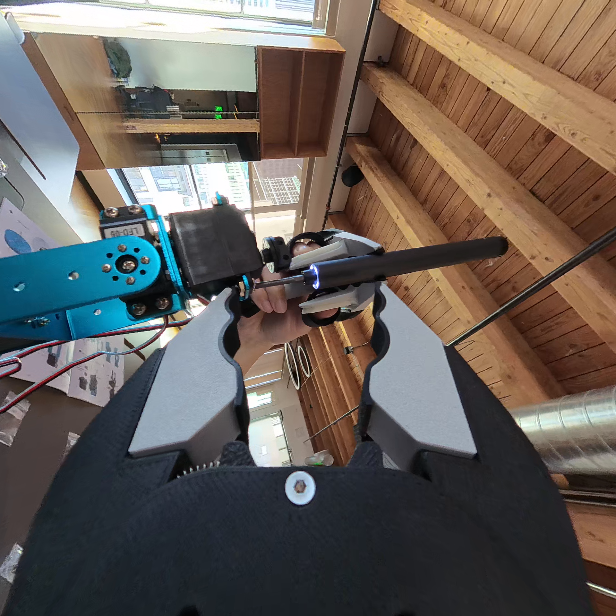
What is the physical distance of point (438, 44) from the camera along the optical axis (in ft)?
6.185

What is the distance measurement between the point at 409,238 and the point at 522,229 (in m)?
1.058

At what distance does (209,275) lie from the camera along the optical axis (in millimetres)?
131

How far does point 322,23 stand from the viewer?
2.499 metres

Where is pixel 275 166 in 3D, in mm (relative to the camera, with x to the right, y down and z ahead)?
(-447, -1937, 3551)

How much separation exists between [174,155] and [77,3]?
1.156m

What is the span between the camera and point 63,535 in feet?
0.156

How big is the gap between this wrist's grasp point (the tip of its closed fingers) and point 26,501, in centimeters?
51.5

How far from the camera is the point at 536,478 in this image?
0.055 m

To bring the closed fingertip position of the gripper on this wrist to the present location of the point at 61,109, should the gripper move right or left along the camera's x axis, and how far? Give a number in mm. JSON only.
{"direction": "left", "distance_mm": 1987}

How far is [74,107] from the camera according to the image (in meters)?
2.117

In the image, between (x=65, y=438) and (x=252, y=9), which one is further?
(x=252, y=9)

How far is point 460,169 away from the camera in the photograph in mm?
1916

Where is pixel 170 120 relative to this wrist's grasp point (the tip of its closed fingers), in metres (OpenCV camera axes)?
(-1.271, -1.717, 2.233)

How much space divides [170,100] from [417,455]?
3163 millimetres

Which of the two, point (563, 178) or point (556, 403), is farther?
point (563, 178)

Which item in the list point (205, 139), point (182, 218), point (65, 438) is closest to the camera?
point (182, 218)

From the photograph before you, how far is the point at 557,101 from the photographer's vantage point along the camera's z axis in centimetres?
132.5

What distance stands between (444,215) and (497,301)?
0.946 metres

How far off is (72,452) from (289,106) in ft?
11.819

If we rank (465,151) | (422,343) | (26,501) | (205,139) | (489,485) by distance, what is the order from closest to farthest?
(489,485), (422,343), (26,501), (465,151), (205,139)

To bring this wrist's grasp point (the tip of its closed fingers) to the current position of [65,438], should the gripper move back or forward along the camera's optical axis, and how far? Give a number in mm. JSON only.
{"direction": "forward", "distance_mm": 293}

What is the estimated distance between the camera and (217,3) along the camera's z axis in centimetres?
231.2

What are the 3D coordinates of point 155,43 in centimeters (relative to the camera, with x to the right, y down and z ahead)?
(-117.2, -202.8, 198.2)

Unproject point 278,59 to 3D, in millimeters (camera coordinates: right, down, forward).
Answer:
(-279, -2380, 2479)

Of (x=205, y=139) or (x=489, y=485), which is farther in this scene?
(x=205, y=139)

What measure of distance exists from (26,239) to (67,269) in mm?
536
